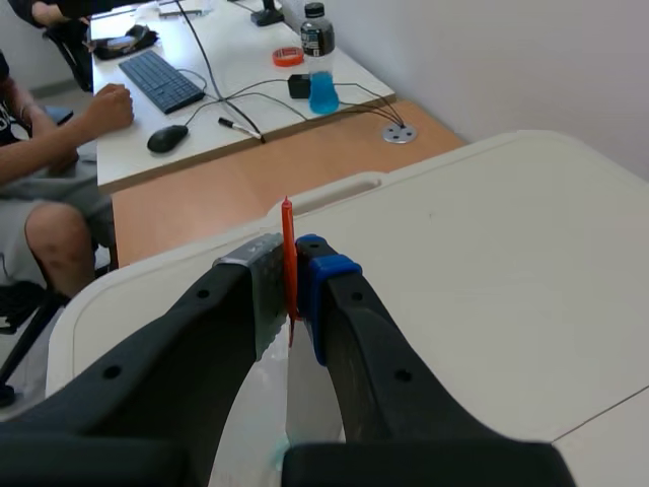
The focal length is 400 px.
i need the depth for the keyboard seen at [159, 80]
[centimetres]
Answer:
107.0 cm
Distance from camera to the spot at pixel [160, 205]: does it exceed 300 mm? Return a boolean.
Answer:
true
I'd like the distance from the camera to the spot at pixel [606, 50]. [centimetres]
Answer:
48.5 cm
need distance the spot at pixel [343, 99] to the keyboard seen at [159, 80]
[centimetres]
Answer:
52.4 cm
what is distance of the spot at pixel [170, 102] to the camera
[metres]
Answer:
0.979 m
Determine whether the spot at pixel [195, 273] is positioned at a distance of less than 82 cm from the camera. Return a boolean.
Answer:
true
